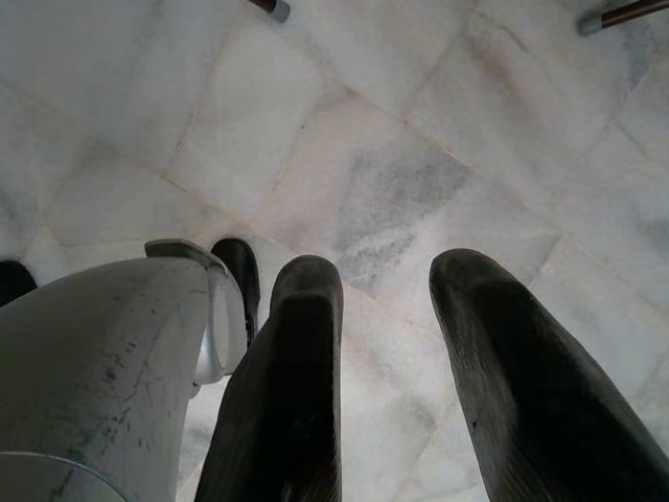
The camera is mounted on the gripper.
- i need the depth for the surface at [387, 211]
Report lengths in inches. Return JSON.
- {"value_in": 25.4}
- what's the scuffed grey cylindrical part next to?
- it's next to the left one of the two dark gripper fingers.
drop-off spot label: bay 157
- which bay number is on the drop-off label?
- bay 157
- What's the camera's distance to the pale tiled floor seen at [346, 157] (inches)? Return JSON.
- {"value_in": 24.9}
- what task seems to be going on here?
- no clear task, the gripper is just over the floor
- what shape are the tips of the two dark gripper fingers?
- rounded
